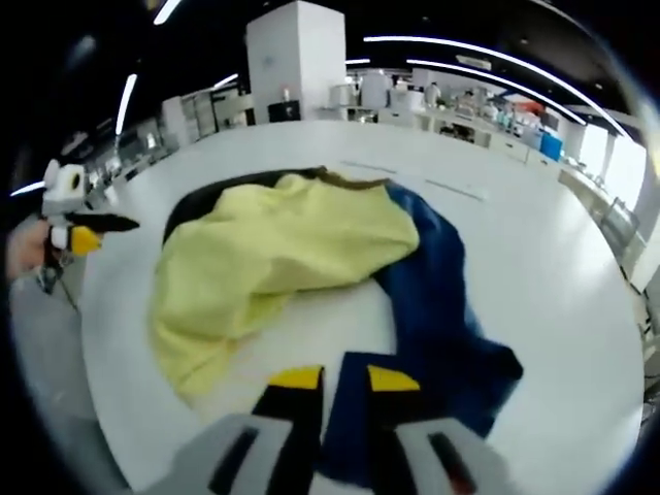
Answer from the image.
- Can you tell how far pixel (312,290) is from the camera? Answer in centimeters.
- About 18.3 cm
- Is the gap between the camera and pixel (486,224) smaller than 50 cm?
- Yep
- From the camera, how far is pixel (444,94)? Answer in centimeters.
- About 372.2 cm
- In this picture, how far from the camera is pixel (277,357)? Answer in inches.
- About 5.6 in
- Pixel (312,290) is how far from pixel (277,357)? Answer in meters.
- About 0.065 m
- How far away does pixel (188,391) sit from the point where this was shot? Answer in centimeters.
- About 11.4 cm
